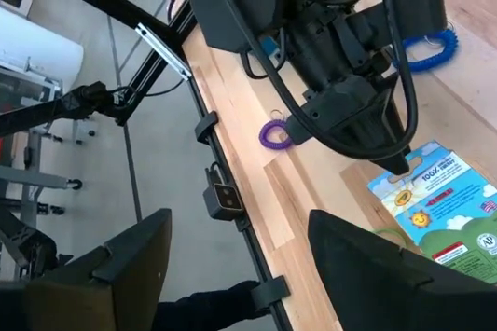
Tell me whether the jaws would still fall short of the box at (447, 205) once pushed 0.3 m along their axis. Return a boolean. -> false
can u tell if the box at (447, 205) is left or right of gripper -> right
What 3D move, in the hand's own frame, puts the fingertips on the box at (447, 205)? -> 0.184 m to the right, then 0.059 m down, then 0.126 m forward
